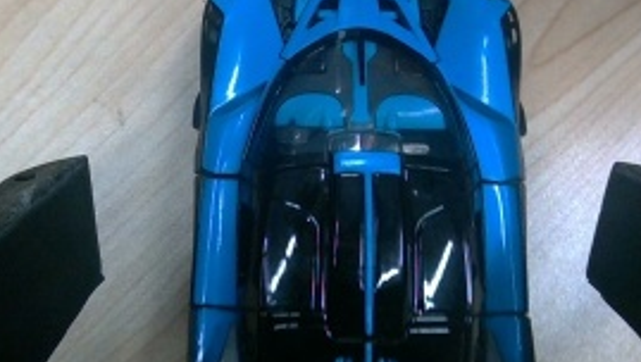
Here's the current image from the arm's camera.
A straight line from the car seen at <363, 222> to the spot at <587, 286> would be 64 millimeters long.
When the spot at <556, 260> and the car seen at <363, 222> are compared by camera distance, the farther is the spot at <556, 260>.
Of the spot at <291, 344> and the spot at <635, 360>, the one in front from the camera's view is the spot at <291, 344>.
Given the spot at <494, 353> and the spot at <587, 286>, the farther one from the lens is the spot at <587, 286>.
